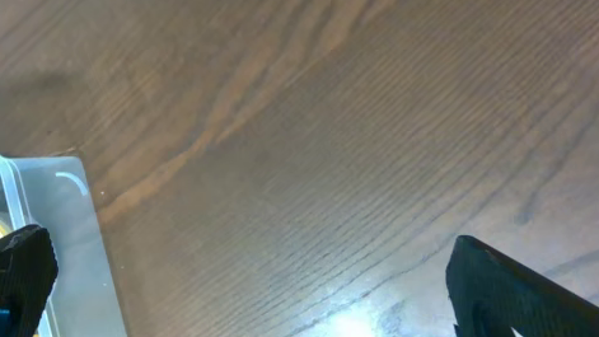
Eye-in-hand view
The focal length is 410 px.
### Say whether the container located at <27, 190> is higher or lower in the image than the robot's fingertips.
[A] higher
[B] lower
A

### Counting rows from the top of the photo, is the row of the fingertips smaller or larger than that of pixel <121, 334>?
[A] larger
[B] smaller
B

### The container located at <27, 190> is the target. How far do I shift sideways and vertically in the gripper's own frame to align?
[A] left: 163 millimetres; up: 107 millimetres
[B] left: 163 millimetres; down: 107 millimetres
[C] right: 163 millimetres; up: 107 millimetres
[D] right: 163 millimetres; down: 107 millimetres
B

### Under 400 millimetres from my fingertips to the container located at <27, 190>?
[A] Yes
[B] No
A

